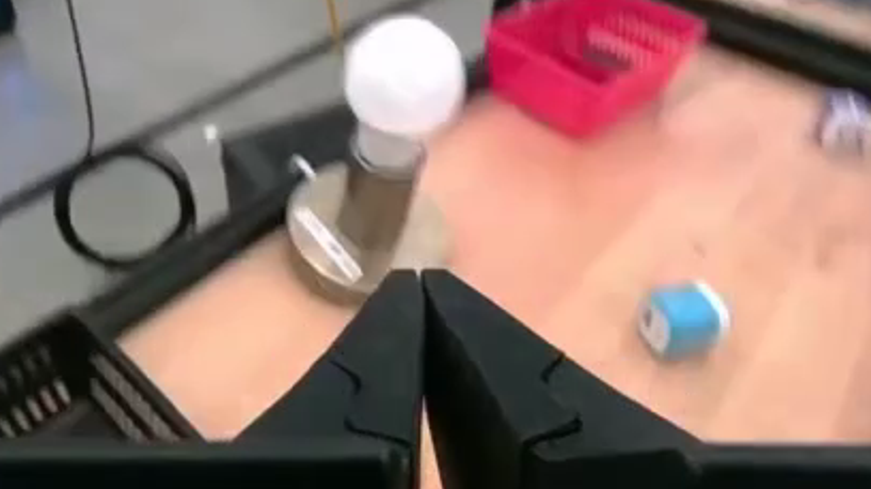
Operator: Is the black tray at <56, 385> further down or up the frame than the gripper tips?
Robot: Down.
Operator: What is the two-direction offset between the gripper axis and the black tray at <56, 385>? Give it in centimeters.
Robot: Left 14.9 cm, down 15.0 cm.
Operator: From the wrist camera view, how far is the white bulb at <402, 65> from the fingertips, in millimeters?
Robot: 214 mm.
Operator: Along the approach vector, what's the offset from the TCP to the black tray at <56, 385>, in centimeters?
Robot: 17.3 cm.
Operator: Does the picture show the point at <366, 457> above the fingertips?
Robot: No.
